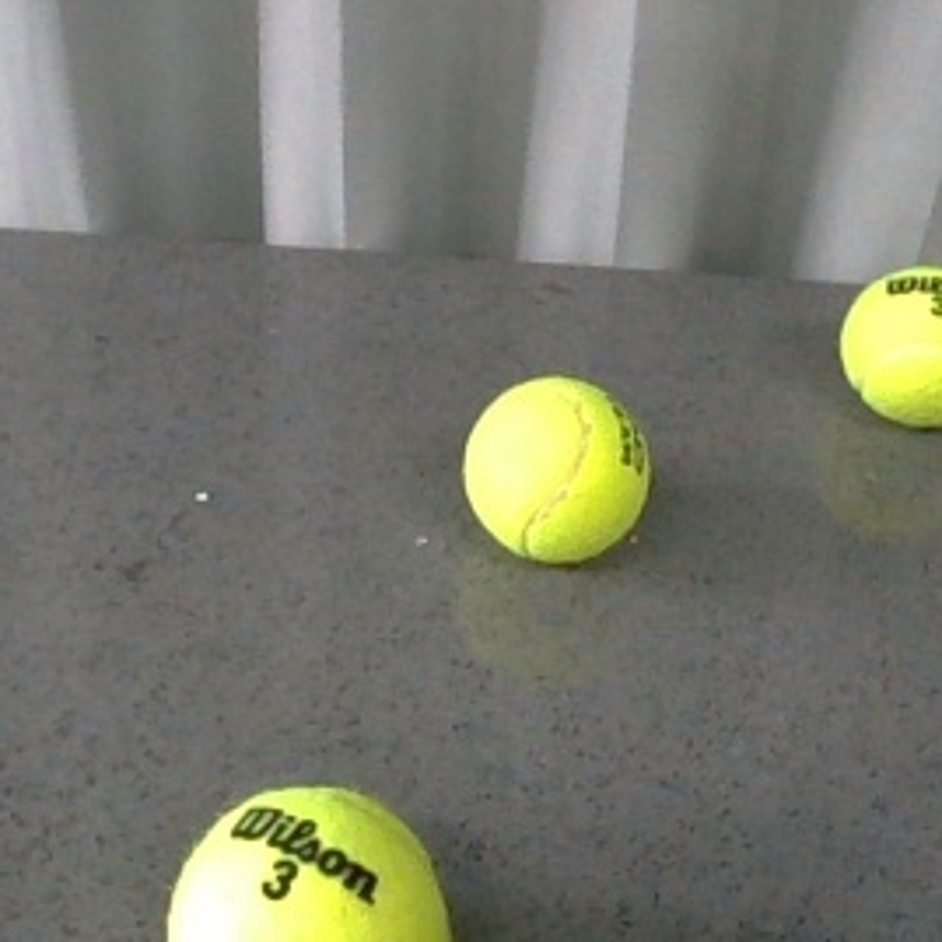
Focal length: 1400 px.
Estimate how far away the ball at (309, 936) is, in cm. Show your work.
True size ≈ 6.7 cm
Endpoints: (169, 936), (449, 936)
Size in the image = 449 - 169 = 280 px
Distance = focal length * true size / size in the image = 1400 * 6.7 / 280 = 33.5 cm
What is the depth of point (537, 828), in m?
0.410
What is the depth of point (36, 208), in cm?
71.2
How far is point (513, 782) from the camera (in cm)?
42.3
